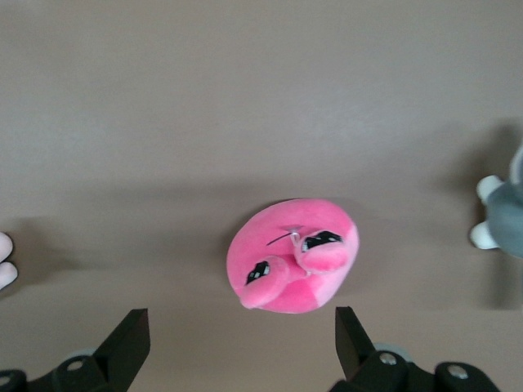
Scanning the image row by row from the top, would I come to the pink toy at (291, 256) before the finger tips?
Yes
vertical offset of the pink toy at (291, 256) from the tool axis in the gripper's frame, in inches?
1.2 in down
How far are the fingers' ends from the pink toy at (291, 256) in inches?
Approx. 8.0 in
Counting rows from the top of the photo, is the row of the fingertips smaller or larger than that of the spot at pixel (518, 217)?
Larger
